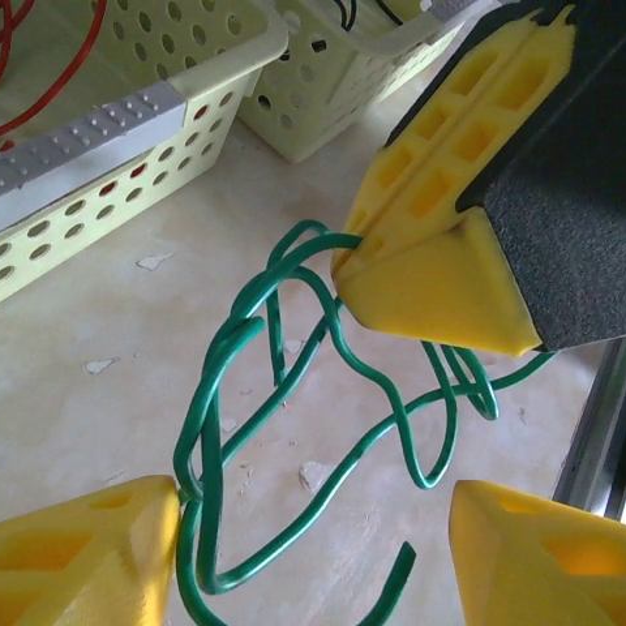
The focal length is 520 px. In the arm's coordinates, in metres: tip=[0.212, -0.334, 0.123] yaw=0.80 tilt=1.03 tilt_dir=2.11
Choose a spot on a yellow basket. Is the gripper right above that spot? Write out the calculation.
Yellow basket: at (205, 46)
Where the gripper would land: (193, 554)
Gap right in the picture ≈ -0.030 m (measured parallel to the ground, though from here the point appears right of the landing spot)
Gap up in the picture ≈ 0.190 m
Picture right, in the arm's axes = (cos(yaw), sin(yaw)) = (cos(0.80), sin(0.80)) = (0.697, 0.717)
Picture up, in the arm's axes = (-sin(yaw), cos(yaw)) = (-0.717, 0.697)
Move = gap right × picture right + gap up × picture up = -0.030 × (0.697, 0.717) + 0.190 × (-0.717, 0.697) = (-0.157, 0.111) m
Target = tip + move = (0.212, -0.334) + (-0.157, 0.111) = (0.055, -0.223) m
Distance to move = √((-0.157)² + 0.111²) = 0.192 m
Lined up (within 0.02 m)? 0.192 ≥ 0.02, so no
